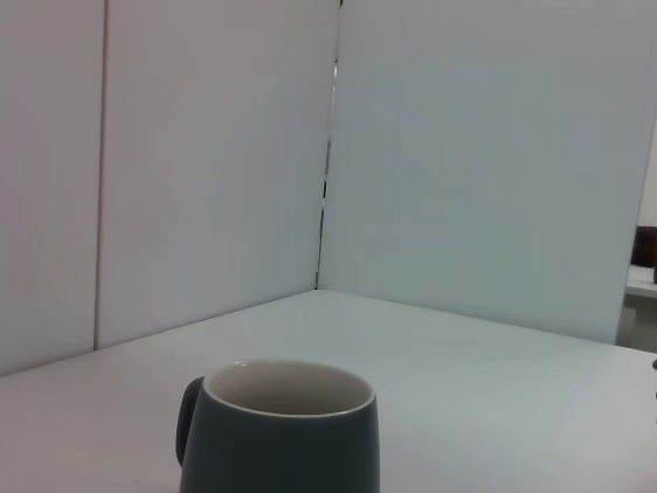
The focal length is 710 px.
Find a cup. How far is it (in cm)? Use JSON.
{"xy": [278, 435], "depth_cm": 28.8}
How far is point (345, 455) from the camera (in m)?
0.304
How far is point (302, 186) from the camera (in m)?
0.908
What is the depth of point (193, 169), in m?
0.709
